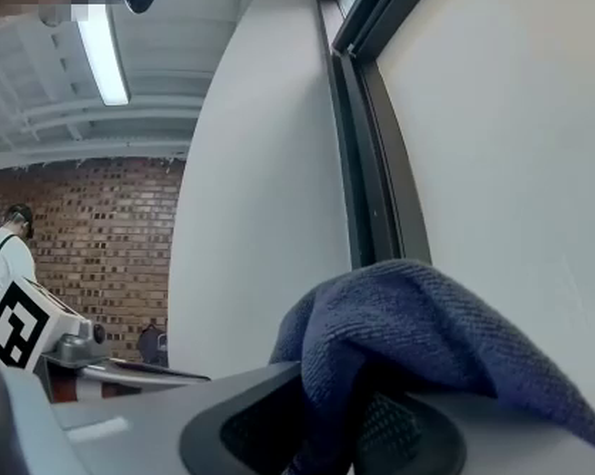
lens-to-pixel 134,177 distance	65.5 inches
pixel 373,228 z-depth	12.0 inches
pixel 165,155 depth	69.8 inches
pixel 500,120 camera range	7.3 inches
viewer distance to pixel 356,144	14.9 inches
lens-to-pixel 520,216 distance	6.5 inches
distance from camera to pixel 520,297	6.1 inches
